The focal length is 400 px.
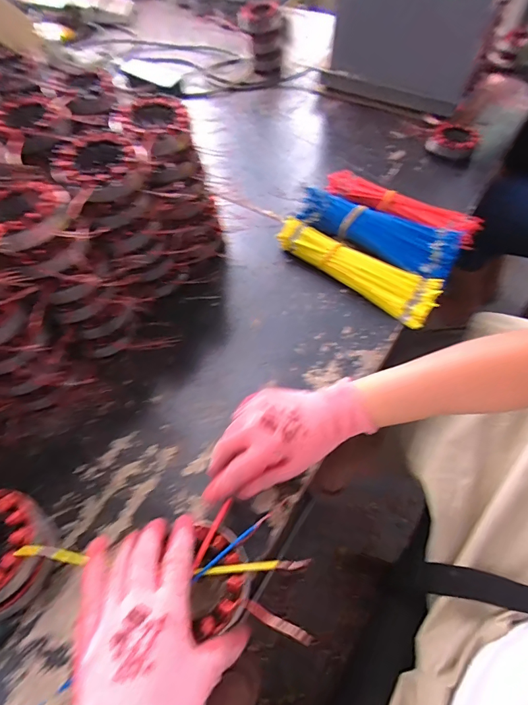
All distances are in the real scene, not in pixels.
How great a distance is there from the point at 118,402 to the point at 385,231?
0.42 meters

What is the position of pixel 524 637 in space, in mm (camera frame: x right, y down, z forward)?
(233, 256, 356)

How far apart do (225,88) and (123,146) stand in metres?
0.61

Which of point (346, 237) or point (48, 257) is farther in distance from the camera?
point (346, 237)

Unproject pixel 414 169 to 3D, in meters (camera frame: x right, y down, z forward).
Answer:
(0.265, -0.320, 0.708)

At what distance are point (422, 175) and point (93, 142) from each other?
1.798 ft

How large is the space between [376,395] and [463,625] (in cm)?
26.4

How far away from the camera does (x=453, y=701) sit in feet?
1.18

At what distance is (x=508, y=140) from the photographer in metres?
0.77

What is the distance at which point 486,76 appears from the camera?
775 mm

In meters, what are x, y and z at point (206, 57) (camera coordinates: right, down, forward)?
(-0.149, -0.760, 1.041)

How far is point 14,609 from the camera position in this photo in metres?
0.33

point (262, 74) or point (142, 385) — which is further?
point (262, 74)

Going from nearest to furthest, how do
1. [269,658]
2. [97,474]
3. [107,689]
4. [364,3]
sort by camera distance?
[107,689], [97,474], [269,658], [364,3]

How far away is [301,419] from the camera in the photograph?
355 mm

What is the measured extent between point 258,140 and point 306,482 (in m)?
0.67

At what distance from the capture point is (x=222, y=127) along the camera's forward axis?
81.0 cm

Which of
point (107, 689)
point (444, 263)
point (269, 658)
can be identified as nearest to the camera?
point (107, 689)

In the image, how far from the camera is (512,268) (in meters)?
1.17

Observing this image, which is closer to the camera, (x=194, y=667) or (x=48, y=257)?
(x=194, y=667)

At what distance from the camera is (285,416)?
0.35 metres

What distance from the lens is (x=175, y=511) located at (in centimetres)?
38.7

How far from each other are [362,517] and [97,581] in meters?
0.73
